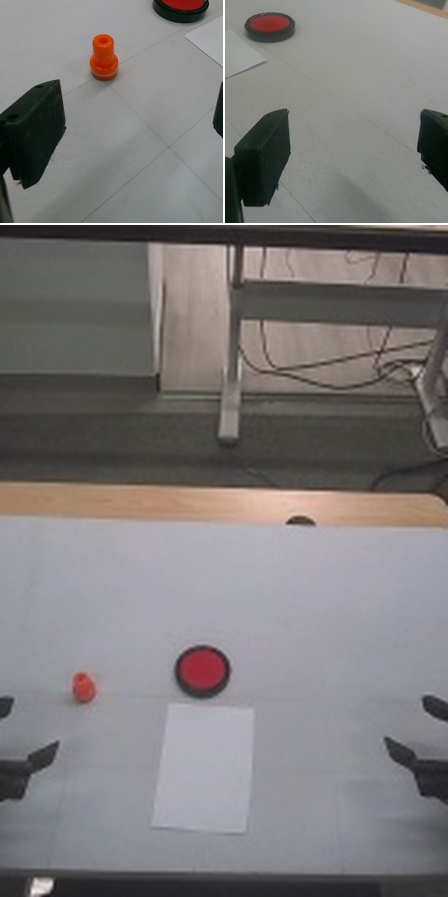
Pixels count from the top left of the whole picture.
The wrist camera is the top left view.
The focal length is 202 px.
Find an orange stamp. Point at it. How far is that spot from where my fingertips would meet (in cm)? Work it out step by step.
Where the fingertips would meet: pixel (135, 102), depth ~ 10.8 cm
Orange stamp: pixel (103, 58), depth ~ 17.0 cm
Forward = object depth - fingertip depth = 17.0 - 10.8 = 6.2 cm
Right of the fingertips ~ -2.4 cm
Down from the fingertips ~ -4.1 cm
Total distance = sqrt(forward**2 + right**2 + down**2) = sqrt(6.2**2 + (-2.4)**2 + (-4.1)**2) = 7.8 cm
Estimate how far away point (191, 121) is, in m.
0.170
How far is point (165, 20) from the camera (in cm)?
24.0
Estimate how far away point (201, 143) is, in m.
0.160
